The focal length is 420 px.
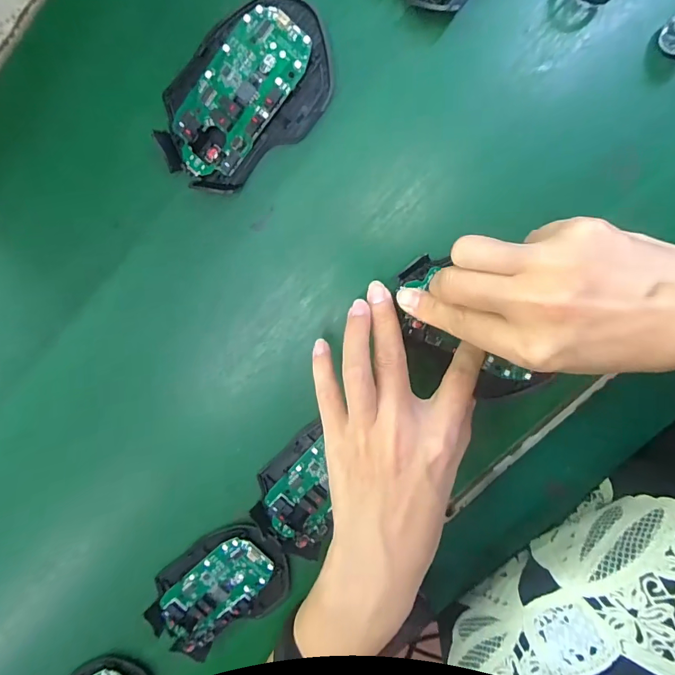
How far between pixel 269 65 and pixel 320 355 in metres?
0.169

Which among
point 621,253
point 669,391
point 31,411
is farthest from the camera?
point 31,411

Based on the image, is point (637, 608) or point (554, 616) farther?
point (554, 616)

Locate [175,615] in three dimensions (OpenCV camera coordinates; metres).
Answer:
(-0.124, 0.213, 0.322)

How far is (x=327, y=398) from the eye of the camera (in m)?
0.237

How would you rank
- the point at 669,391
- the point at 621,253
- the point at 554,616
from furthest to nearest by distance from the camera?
the point at 669,391, the point at 554,616, the point at 621,253

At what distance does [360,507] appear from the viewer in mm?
215

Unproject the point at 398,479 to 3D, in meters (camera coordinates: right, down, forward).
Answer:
(0.031, 0.072, 0.211)

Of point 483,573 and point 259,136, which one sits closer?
point 259,136

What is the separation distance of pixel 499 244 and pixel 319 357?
119 millimetres

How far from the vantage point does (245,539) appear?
0.308 m

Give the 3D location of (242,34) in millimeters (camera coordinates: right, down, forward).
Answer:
(-54, -172, 235)

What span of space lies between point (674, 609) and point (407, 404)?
145 millimetres

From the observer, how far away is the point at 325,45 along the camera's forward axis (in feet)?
0.779

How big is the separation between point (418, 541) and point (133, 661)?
0.310 metres

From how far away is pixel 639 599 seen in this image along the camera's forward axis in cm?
19.5

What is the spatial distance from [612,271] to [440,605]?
268 mm

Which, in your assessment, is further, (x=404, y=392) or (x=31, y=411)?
(x=31, y=411)

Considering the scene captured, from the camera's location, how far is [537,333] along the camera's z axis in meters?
0.173

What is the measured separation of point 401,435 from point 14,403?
744 millimetres

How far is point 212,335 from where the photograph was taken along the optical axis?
3.286ft

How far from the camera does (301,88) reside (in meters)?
0.242

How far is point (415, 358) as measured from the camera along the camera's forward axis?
0.267 metres
